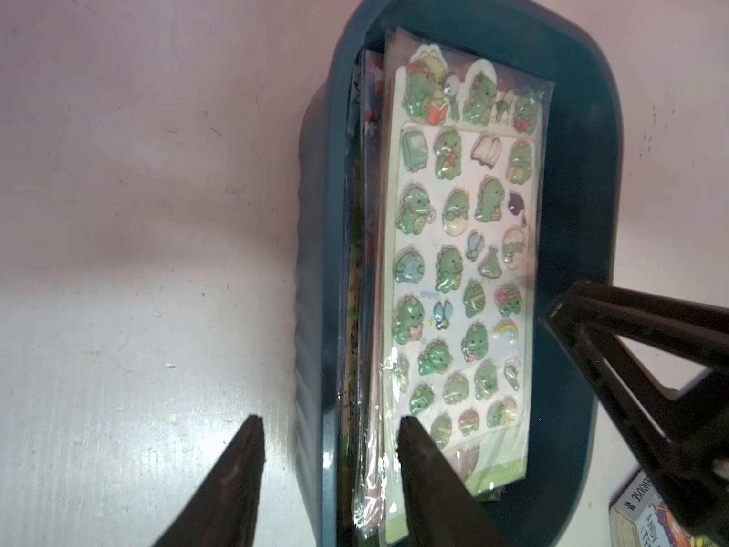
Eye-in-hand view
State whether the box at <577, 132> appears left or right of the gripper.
right

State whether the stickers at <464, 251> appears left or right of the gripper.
right

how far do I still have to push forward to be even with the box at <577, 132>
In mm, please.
roughly 119mm

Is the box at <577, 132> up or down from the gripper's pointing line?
up

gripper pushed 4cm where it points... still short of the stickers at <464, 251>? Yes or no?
yes

